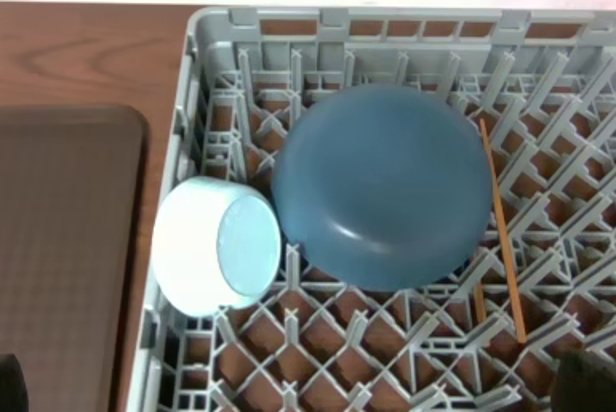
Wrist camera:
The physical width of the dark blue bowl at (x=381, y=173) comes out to 185 millimetres.
